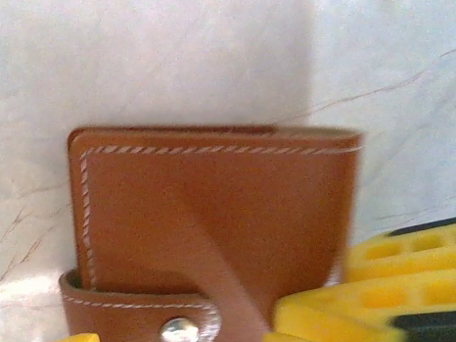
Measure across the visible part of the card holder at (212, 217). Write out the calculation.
Real size ~ 7.5 cm
Edge pixels: (60, 283), (324, 283)
Size in the image = 324 - 60 = 264 px
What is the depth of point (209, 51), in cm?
10.8
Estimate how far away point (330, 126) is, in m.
0.127
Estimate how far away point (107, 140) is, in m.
0.091
